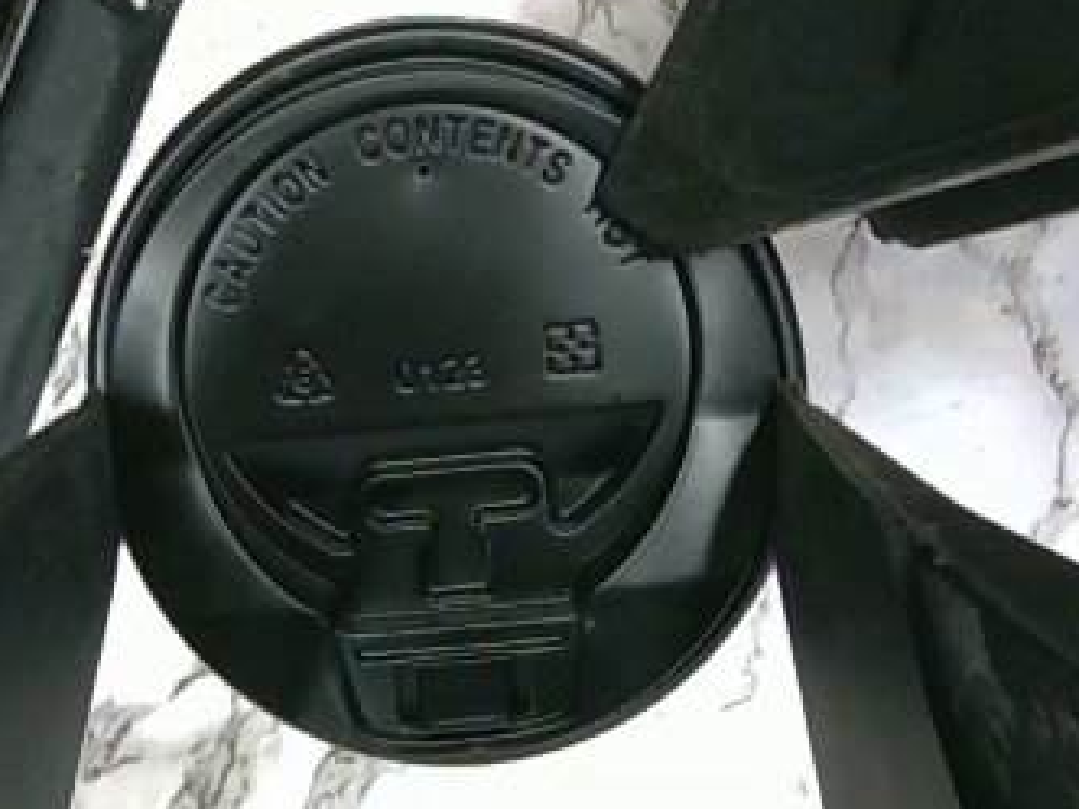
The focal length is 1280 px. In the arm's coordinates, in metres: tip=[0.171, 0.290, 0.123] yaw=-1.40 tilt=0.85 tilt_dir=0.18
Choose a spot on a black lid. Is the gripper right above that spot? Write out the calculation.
Black lid: at (443, 482)
Going straight down, the gripper lands at: (447, 444)
Error right in the image ≈ 0.001 m
Error up in the image ≈ -0.002 m
Image right, in the arm's axes = (cos(yaw), sin(yaw)) = (cos(-1.40), sin(-1.40)) = (0.170, -0.985)
Image up, in the arm's axes = (-sin(yaw), cos(yaw)) = (0.985, 0.170)
Move = error right × image right + error up × image up = 0.001 × (0.170, -0.985) + (-0.002) × (0.985, 0.170) = (-0.002, -0.001) m
Goal = tip + move = (0.171, 0.290) + (-0.002, -0.001) = (0.169, 0.289) m
Length of the move = √((-0.002)² + (-0.001)²) = 0.002 m
Lined up (within 0.02 m)? 0.002 < 0.02, so yes
